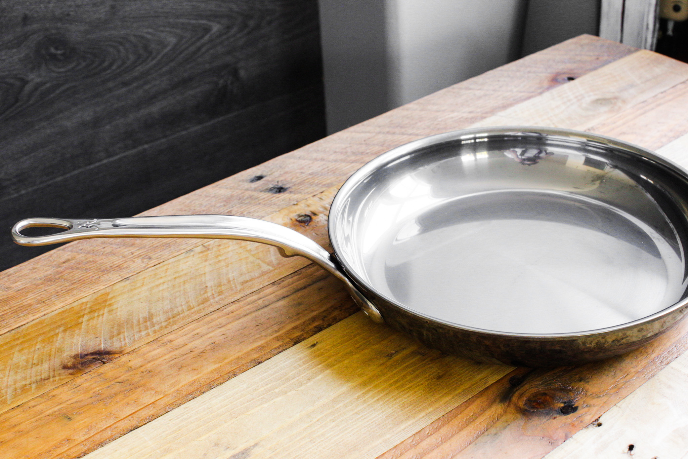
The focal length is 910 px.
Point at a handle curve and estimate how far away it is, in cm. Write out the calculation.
Location: (196, 229)
Opposite edges: (17, 224), (378, 312)
Apparent span = √((378 − 17)² + (312 − 224)²) = 372 px
Physical span ≈ 22.4 cm
Depth = focal length × physical span / apparent span = 910 × 22.4 / 372 = 54.8 cm
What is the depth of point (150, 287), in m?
0.640
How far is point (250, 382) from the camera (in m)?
0.558
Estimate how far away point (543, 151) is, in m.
0.713
